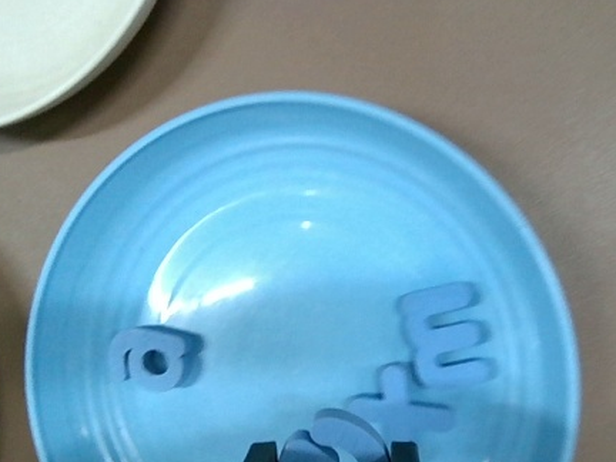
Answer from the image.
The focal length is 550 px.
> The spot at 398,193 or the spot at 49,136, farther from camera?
spot at 49,136
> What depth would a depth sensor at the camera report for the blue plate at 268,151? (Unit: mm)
211
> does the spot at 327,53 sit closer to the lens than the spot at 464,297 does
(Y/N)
N
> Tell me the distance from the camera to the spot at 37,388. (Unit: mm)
219
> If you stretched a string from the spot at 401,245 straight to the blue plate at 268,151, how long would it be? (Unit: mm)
60
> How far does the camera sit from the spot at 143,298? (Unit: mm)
229
